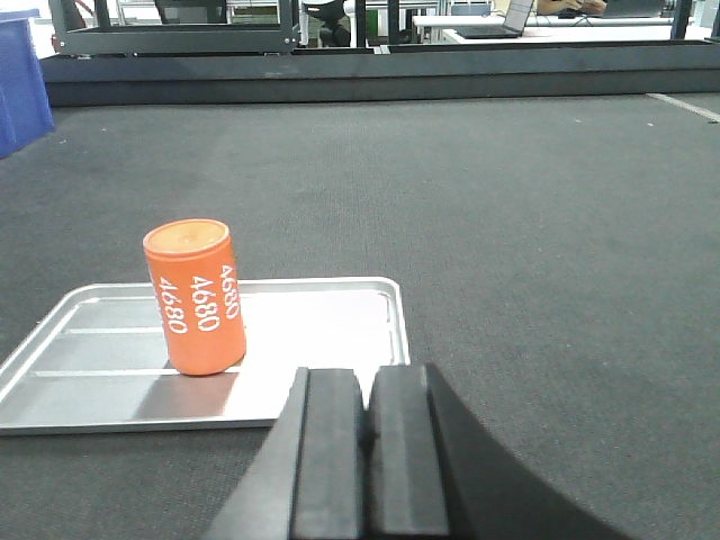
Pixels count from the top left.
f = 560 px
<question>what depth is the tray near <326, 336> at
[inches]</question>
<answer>around 14.1 inches</answer>
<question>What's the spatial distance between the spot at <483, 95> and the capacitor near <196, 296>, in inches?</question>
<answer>around 31.1 inches</answer>
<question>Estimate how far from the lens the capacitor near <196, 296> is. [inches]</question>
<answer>around 11.8 inches</answer>
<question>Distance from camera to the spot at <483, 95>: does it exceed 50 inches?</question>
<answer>no</answer>
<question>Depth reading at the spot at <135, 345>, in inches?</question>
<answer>around 13.9 inches</answer>
